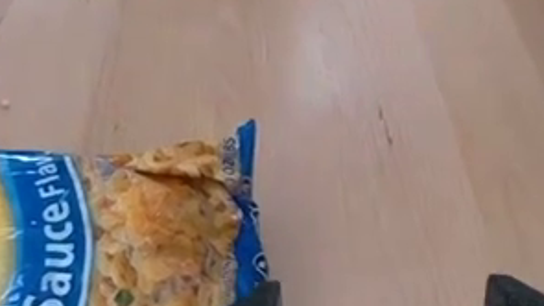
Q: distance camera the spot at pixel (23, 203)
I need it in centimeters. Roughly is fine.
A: 16 centimetres
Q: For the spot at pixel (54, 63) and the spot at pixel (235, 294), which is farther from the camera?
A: The spot at pixel (54, 63)
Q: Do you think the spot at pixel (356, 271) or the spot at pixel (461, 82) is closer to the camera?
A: The spot at pixel (356, 271)
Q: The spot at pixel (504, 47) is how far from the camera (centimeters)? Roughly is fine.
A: 27 centimetres
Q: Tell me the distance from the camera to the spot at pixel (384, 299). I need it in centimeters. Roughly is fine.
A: 18 centimetres
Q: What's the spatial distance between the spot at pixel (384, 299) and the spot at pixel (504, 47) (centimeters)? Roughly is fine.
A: 15 centimetres
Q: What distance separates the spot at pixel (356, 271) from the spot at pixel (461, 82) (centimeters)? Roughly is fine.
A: 11 centimetres
